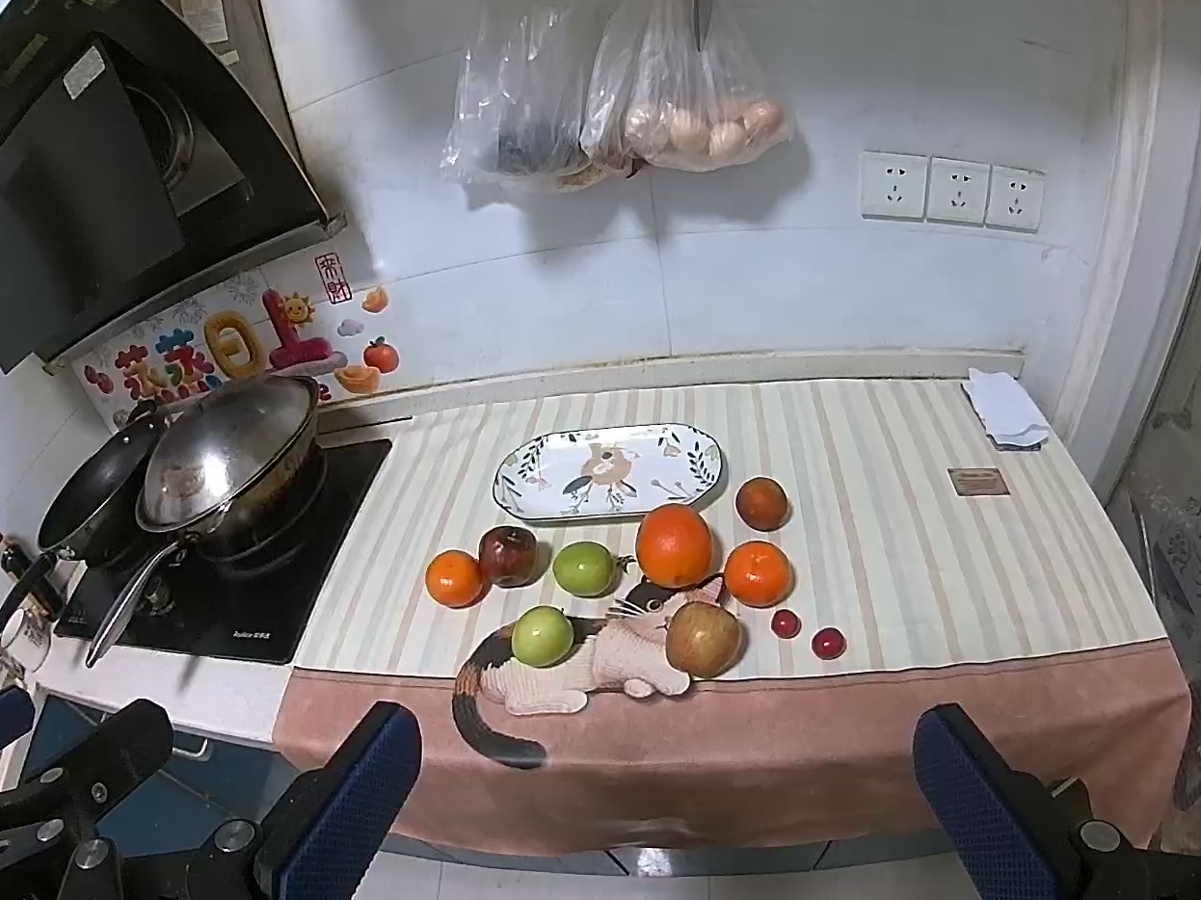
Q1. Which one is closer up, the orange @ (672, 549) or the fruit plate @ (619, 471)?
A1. The orange.

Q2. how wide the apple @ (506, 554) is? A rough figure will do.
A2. Around 62 mm across.

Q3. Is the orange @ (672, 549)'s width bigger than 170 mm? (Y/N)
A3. N

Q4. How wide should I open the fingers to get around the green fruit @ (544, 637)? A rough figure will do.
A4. I'd estimate 57 mm.

